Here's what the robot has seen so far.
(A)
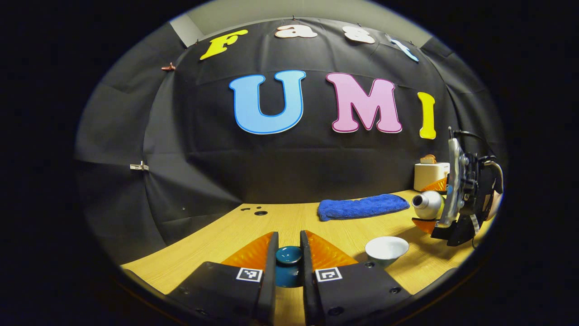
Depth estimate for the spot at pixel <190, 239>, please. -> Around 28.3 centimeters
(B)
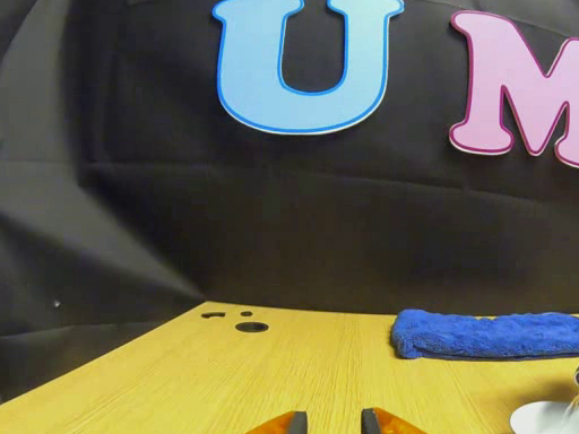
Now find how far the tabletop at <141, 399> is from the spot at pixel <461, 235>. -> Around 57.9 centimeters
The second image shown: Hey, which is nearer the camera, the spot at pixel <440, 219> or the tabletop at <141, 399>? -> The tabletop at <141, 399>
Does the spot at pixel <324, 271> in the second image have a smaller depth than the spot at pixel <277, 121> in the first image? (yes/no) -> No
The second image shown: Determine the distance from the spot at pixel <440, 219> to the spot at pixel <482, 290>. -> Around 18.2 centimeters
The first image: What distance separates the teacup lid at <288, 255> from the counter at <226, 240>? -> Around 31.1 centimeters
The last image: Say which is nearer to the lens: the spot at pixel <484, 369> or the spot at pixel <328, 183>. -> The spot at pixel <484, 369>
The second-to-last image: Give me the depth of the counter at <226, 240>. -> Around 31.9 centimeters
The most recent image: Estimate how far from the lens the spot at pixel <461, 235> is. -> Around 60.8 centimeters
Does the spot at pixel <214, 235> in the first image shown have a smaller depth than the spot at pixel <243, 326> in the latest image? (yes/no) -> Yes
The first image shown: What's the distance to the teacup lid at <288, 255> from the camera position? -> Around 10.3 centimeters
